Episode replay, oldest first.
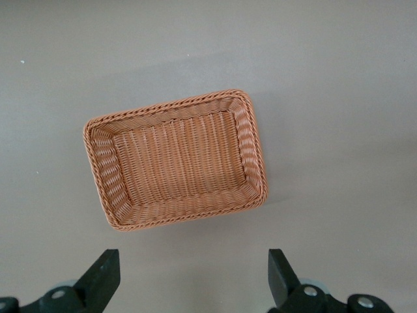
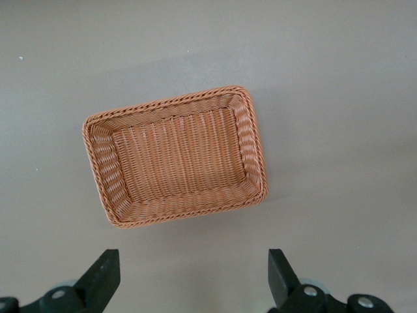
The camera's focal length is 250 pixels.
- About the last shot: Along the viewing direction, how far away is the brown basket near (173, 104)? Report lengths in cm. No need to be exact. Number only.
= 48
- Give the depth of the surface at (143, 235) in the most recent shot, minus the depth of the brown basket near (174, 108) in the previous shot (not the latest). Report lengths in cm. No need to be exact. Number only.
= 10
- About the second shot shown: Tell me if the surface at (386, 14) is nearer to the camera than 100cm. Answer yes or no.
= Yes.
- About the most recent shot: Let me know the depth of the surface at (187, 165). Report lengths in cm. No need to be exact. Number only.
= 56
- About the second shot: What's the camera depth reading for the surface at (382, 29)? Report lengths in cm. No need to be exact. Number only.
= 52
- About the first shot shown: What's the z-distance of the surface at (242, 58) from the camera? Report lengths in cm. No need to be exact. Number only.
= 53
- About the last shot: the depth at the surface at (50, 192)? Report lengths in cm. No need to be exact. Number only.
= 58
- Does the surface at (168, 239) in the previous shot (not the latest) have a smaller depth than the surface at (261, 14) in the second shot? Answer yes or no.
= No.
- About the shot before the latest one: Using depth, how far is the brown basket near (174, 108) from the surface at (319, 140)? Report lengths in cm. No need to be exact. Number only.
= 32
